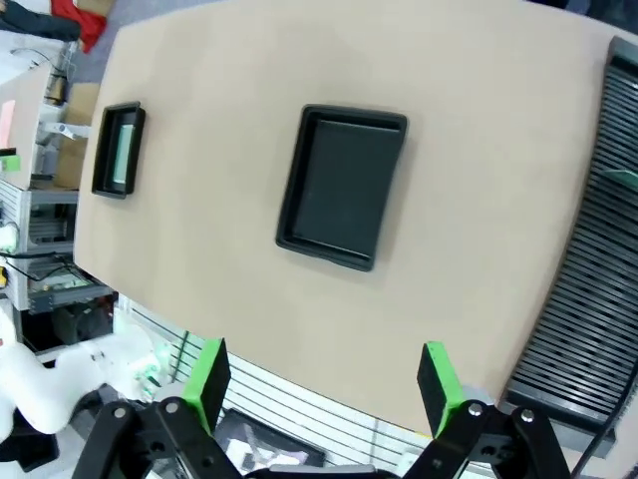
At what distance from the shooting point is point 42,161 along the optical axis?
2.326 meters

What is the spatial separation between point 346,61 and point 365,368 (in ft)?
1.375

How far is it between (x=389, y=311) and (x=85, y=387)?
0.661 meters

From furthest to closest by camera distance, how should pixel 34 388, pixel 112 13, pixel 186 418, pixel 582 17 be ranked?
pixel 112 13 → pixel 34 388 → pixel 582 17 → pixel 186 418

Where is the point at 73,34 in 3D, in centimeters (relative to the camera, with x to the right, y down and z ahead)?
(-197.2, -171.9, 197.2)

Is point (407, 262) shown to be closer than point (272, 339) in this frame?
Yes

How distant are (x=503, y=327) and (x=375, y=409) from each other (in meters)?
0.206

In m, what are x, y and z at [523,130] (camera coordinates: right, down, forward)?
(0.244, -0.142, 0.359)

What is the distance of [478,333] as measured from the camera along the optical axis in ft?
1.303

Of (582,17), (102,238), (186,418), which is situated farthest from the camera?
(102,238)

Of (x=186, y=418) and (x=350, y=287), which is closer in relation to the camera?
(x=186, y=418)

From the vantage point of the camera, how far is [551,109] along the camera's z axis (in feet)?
1.120

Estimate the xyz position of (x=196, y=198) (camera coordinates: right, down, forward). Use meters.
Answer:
(-0.201, -0.084, 0.556)

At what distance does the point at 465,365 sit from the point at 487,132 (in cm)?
28.8

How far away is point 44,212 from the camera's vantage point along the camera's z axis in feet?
5.994

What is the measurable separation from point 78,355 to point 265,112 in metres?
0.648

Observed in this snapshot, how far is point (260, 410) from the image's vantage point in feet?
2.296

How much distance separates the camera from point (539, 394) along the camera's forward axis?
1.136ft

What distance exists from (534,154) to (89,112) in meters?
1.984

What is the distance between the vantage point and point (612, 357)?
0.305 metres

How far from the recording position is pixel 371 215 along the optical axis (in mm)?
442

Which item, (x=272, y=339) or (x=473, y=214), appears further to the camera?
(x=272, y=339)

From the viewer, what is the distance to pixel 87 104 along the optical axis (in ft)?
4.996
